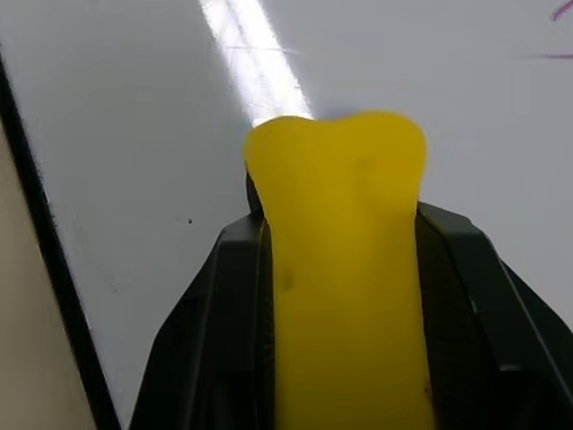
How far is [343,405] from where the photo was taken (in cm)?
7.8

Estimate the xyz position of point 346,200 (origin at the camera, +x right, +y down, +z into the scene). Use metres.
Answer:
(0.010, -0.003, 0.091)

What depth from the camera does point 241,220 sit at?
0.297 feet

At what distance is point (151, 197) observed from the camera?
116 mm

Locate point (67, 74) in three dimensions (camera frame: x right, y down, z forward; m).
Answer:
(-0.051, -0.033, 0.120)

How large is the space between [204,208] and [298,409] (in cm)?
5.3

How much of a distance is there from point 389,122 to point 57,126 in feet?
0.24

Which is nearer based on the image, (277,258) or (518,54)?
(277,258)

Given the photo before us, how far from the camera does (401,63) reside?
0.413 feet

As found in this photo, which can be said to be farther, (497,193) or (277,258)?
(497,193)

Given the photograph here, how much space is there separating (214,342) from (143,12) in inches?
3.63

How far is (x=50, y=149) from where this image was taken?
116mm

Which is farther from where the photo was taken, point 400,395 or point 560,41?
point 560,41

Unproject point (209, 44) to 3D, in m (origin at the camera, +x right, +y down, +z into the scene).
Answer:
(-0.019, -0.042, 0.124)

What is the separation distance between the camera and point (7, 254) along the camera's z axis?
11.5 centimetres

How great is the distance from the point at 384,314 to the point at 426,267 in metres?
0.01

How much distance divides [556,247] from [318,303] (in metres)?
0.07

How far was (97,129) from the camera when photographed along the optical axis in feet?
0.39

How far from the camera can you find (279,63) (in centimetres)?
12.4

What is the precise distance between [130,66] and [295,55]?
0.04m

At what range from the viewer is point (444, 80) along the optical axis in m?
0.13
